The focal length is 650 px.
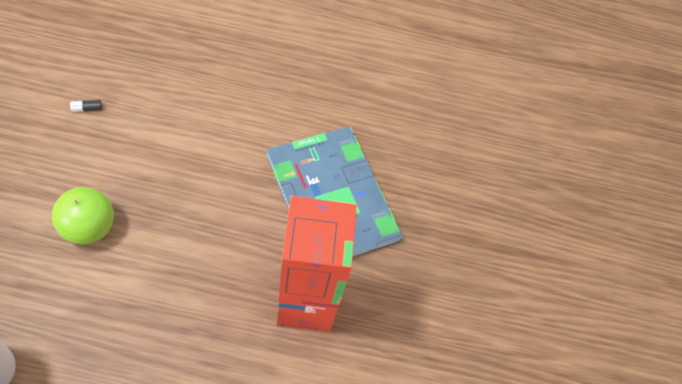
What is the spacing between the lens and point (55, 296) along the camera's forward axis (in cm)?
75.7

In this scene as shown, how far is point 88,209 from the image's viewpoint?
2.454 ft

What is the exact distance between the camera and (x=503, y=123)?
37.48 inches

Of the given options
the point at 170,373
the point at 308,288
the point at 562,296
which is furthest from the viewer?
the point at 562,296

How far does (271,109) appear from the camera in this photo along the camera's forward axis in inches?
36.11

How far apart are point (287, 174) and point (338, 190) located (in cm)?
7.1

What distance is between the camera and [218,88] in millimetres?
925

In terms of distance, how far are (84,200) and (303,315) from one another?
0.943ft

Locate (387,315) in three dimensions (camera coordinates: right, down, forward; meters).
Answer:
(0.057, 0.151, 0.792)

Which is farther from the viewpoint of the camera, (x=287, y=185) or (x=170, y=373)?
(x=287, y=185)

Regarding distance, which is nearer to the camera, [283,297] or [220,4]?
[283,297]

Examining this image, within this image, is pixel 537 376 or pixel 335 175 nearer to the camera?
pixel 537 376

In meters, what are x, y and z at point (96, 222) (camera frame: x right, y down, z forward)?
(-0.285, 0.036, 0.752)

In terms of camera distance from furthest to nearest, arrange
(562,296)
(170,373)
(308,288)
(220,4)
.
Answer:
(220,4) → (562,296) → (170,373) → (308,288)

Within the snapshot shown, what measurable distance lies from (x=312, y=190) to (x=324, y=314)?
0.192m

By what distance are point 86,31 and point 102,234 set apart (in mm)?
347

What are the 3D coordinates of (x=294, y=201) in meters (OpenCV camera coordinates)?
(-0.044, 0.009, 0.616)

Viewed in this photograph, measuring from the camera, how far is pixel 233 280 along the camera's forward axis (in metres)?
0.791

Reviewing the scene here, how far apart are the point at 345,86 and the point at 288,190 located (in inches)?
7.97

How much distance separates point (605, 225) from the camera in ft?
2.914

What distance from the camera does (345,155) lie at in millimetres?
879

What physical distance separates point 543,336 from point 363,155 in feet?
1.075

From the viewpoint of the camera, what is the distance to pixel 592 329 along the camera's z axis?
32.02 inches
